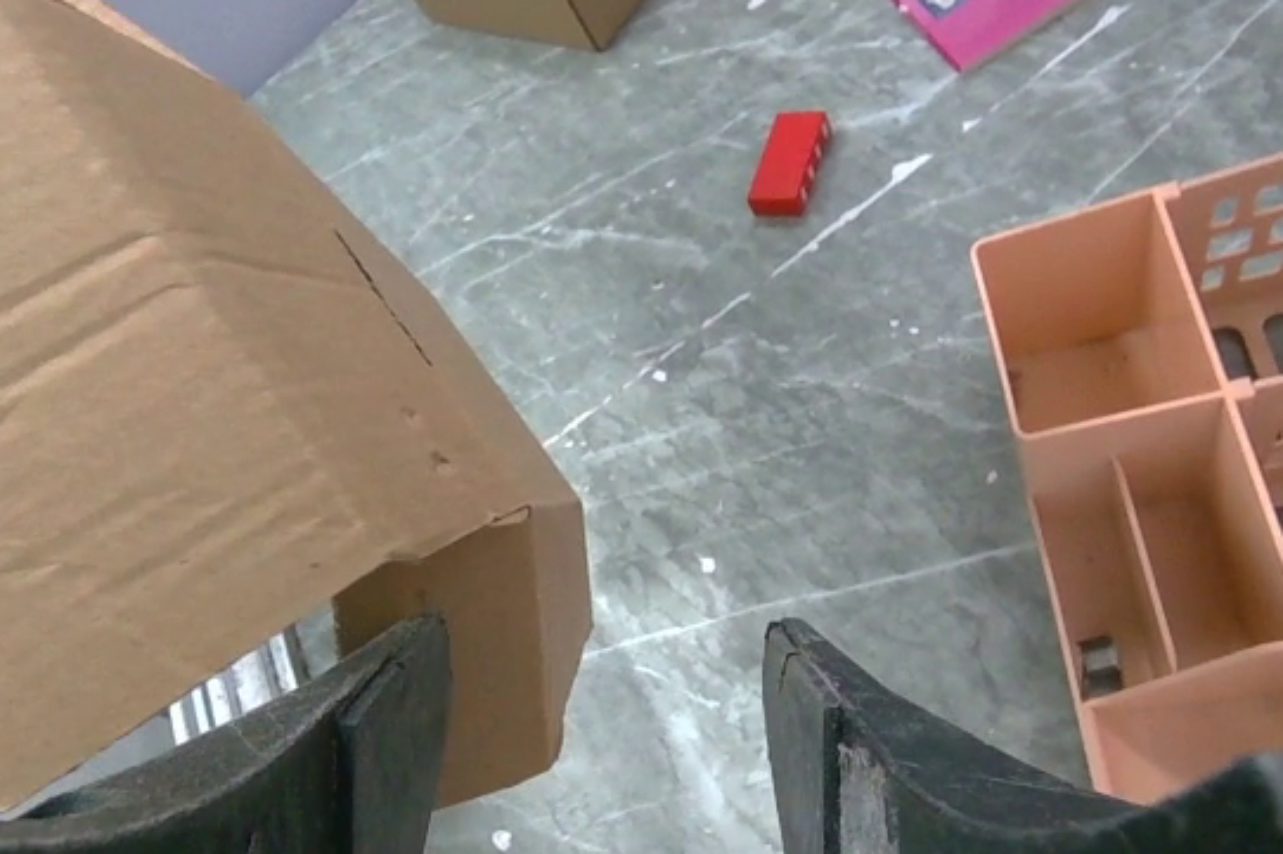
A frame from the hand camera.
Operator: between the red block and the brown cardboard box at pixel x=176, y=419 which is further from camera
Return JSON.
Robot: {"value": "red block"}
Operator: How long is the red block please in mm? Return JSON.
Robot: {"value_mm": 62}
